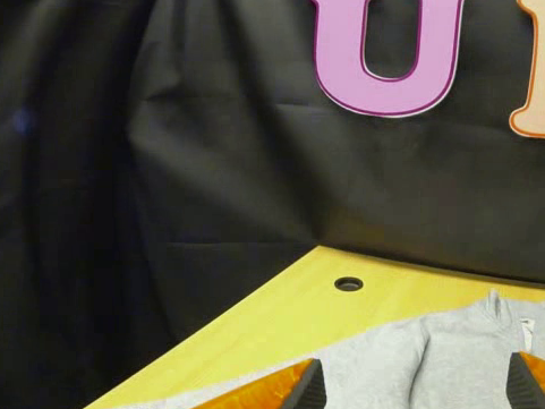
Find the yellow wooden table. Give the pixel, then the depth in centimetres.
x=398, y=294, 56.8cm
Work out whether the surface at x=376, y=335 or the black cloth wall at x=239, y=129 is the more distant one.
the black cloth wall at x=239, y=129
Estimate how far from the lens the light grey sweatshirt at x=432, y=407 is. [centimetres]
~32.2cm
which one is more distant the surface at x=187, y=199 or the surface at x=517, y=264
the surface at x=187, y=199
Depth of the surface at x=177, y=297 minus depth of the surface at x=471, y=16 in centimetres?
~42.9cm
